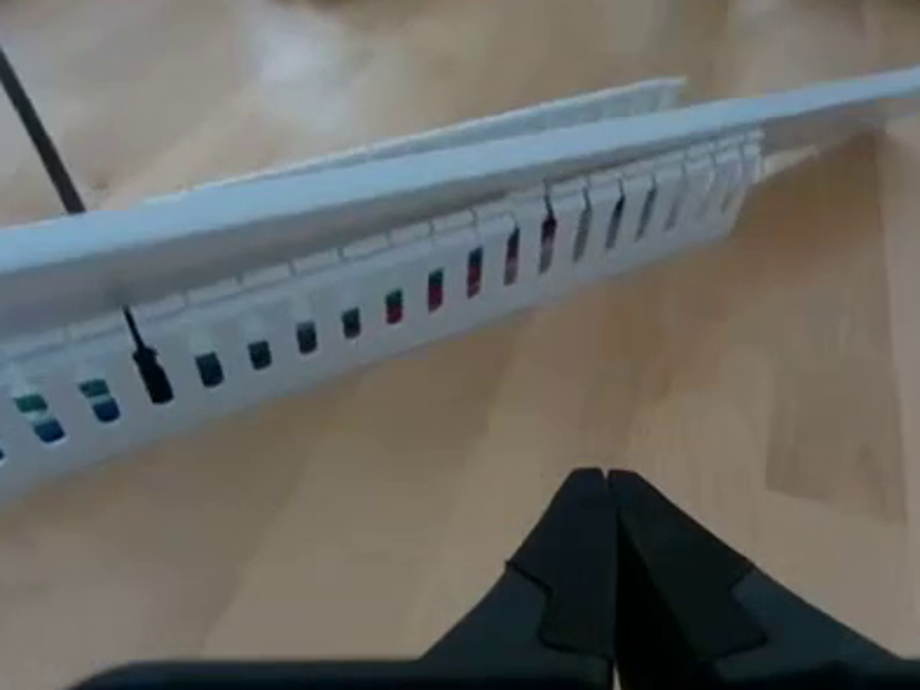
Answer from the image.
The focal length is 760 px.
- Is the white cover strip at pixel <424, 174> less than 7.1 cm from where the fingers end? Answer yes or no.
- no
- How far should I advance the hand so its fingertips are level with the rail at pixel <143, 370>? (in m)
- 0.10 m
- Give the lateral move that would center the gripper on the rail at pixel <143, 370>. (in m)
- left by 0.12 m
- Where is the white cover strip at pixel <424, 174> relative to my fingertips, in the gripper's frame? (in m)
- left by 0.04 m / up by 0.04 m / forward by 0.11 m
